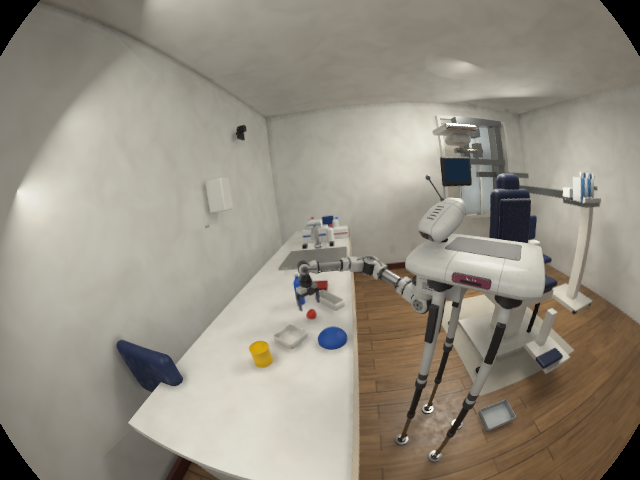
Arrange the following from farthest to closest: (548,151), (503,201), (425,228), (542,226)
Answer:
(542,226) → (548,151) → (503,201) → (425,228)

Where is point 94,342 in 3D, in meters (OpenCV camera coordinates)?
(-1.137, 0.517, 0.613)

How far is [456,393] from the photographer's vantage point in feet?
4.148

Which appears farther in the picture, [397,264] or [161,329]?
[397,264]

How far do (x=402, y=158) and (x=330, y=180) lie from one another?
1.308 m

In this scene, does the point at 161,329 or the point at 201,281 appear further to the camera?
the point at 201,281

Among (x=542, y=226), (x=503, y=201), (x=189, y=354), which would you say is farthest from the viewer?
(x=542, y=226)

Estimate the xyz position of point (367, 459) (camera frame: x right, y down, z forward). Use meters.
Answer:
(0.311, 1.439, 0.924)

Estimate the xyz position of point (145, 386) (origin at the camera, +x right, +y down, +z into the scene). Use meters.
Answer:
(-0.975, 0.819, 0.773)

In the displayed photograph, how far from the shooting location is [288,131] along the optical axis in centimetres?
353.0

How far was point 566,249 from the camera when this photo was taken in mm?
2146

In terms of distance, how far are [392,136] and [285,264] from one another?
2.822 m

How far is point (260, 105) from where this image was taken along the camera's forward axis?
2.816m

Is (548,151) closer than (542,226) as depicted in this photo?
Yes

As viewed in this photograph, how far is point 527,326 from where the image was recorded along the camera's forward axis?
1575 mm

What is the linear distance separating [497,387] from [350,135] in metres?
3.900

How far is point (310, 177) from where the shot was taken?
3.705 metres

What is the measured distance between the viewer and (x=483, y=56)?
1.317 metres

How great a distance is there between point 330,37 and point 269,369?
2.410 meters

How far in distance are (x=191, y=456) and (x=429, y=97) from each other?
4508 millimetres

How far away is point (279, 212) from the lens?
3.924 m

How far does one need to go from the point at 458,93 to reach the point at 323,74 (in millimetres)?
2209

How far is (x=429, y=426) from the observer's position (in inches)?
41.78
